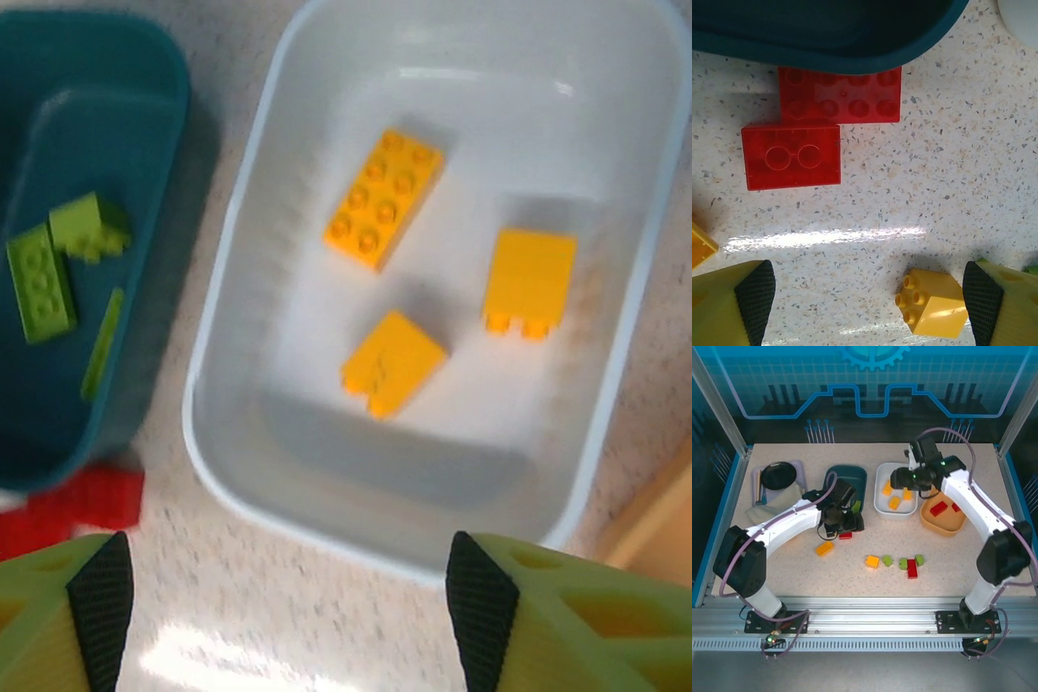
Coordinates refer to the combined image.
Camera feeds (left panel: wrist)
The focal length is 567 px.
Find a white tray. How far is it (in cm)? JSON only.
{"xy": [596, 173], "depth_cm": 25.9}
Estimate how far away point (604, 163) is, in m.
0.258
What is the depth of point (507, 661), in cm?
7.1
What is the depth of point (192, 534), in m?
0.311
